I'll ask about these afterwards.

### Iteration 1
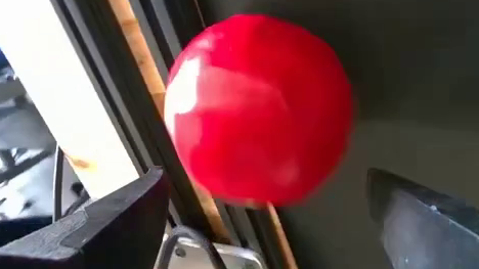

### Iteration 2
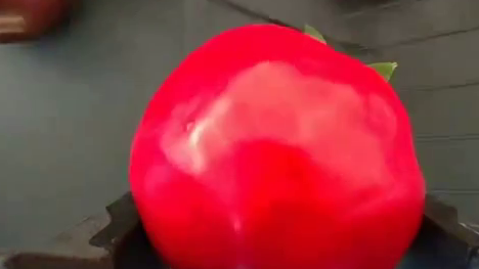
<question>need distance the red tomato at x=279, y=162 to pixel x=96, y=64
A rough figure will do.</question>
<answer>7 inches</answer>
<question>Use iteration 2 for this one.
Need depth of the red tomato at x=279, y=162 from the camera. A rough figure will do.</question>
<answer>2 inches</answer>
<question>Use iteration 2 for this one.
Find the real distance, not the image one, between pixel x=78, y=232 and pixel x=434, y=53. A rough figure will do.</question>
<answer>9 inches</answer>
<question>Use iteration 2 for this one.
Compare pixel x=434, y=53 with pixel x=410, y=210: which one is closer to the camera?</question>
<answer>Pixel x=410, y=210</answer>
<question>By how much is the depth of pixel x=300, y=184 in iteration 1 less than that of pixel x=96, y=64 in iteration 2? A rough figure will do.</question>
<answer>4 inches</answer>
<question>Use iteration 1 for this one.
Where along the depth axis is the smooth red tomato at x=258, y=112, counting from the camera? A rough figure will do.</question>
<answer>4 inches</answer>
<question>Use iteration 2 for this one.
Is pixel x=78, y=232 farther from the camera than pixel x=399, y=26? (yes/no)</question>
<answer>No</answer>
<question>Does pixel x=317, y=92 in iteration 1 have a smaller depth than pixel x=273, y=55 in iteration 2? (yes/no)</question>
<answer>No</answer>
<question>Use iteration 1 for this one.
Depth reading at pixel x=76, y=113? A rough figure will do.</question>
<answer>10 inches</answer>
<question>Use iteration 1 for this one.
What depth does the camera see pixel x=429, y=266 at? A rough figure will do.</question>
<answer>3 inches</answer>
